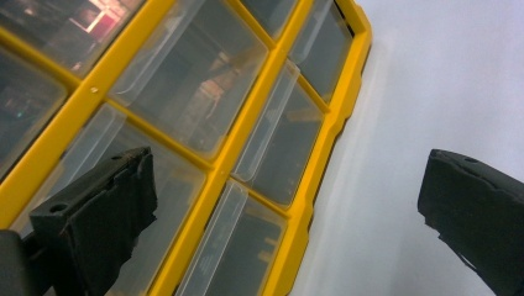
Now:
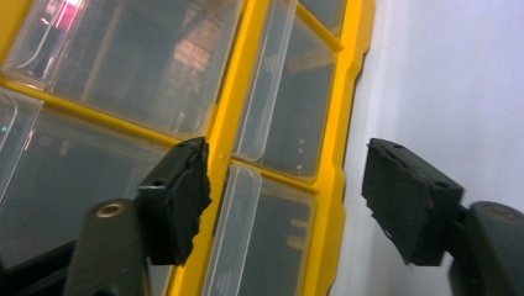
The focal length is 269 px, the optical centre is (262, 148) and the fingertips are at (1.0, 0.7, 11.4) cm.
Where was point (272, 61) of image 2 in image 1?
[272, 113]
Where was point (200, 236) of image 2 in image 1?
[194, 229]
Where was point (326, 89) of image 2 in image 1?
[312, 139]
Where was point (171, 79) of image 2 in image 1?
[192, 106]
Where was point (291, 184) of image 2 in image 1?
[270, 207]
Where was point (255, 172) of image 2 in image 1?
[244, 190]
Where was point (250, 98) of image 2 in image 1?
[251, 135]
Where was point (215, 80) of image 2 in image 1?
[229, 118]
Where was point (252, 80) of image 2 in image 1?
[255, 124]
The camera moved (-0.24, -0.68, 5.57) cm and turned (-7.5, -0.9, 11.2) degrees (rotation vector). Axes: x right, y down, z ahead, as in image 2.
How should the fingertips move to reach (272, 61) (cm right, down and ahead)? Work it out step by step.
Same point in image 1: (272, 113)
Lens distortion: small, but the parallax is too slight for a reliable depth
Depth by eye ≈ 16.1 cm
Right of the camera = (x - centre x) * depth / focal length = (272 - 262) * 16.1 / 269 = 0.6 cm
Down from the camera = (y - centre y) * depth / focal length = (61 - 148) * 16.1 / 269 = -5.2 cm
From the fingertips = (right, down, depth) - fingertips = (0.6, -5.2, 16.1) - (1.0, 0.7, 11.4) = (-0.4, -5.9, 4.7) cm
Between the fingers? no
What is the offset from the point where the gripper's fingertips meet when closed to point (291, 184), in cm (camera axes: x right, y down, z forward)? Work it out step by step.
Same point in image 1: (270, 207)
Lens distortion: small
Corrected for the turn = (270, 207) rotated by (7.5, 0.9, -11.2) degrees = (282, 168)
Parallax in y = 168 - 184 = -16 px
Pixels from centre = 168 - 148 = 20 px
Depth = (focal length * move down - pixels from centre * move ahead) / parallax = (269 * (-0.68) - 20 * 5.57) / (-16) = (-182.92 - 111.4) / (-16) = -294.32 / (-16) = 18.4 cm
Right of the camera = (x - centre x) * depth / focal length = (291 - 262) * 18.4 / 269 = 2.0 cm
Down from the camera = (y - centre y) * depth / focal length = (184 - 148) * 18.4 / 269 = 2.5 cm
From the fingertips = (right, down, depth) - fingertips = (2.0, 2.5, 18.4) - (1.0, 0.7, 11.4) = (1.0, 1.8, 7.0) cm
Between the fingers? no
